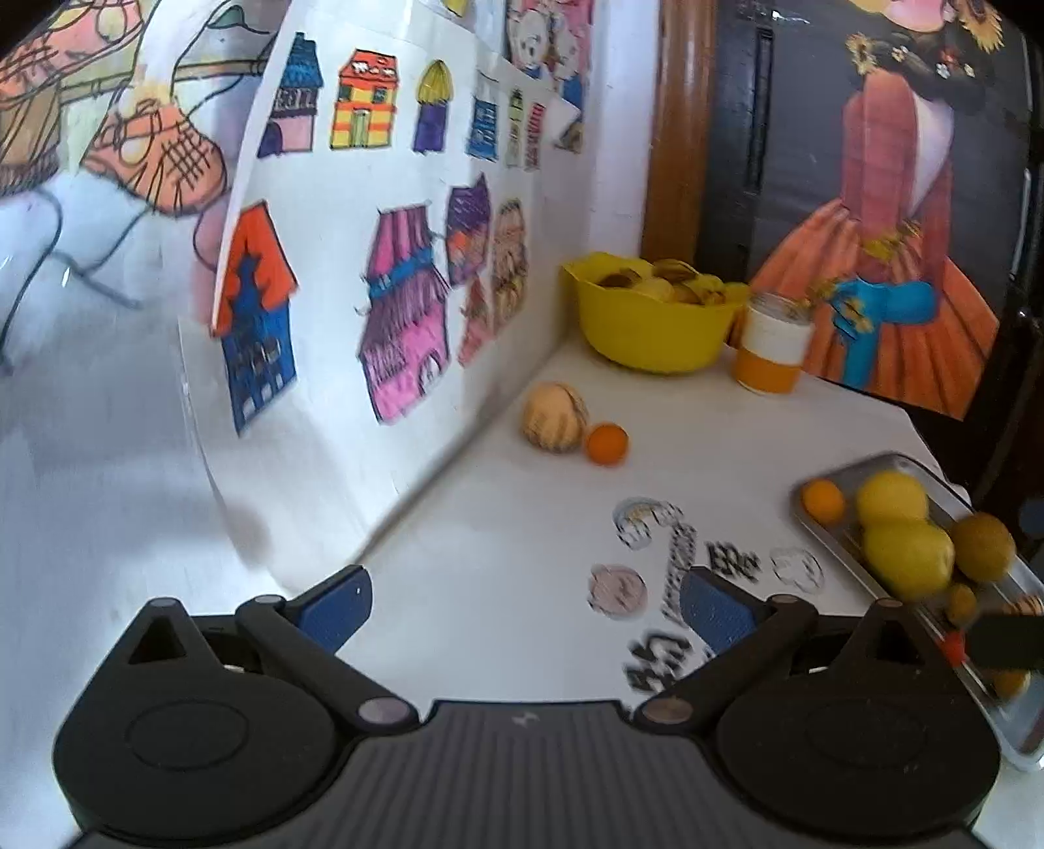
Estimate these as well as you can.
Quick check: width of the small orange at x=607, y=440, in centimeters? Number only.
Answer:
3.3
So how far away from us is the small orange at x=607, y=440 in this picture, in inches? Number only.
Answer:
14.2
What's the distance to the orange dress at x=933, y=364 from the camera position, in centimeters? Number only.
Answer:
70.5
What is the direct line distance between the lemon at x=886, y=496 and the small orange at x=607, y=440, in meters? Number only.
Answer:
0.220
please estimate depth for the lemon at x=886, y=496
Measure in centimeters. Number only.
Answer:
28.0
